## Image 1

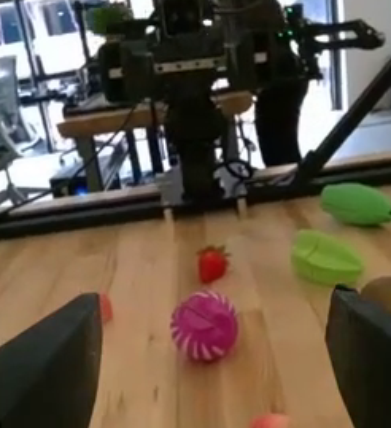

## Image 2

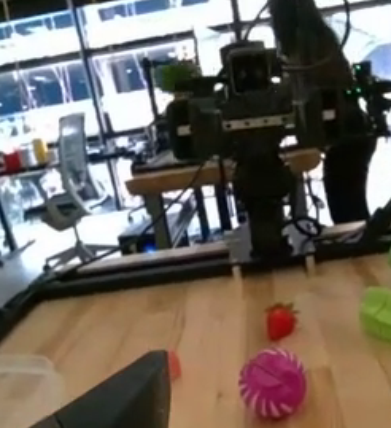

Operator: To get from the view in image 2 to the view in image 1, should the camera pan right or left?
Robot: Right.
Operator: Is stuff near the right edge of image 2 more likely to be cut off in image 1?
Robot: No.
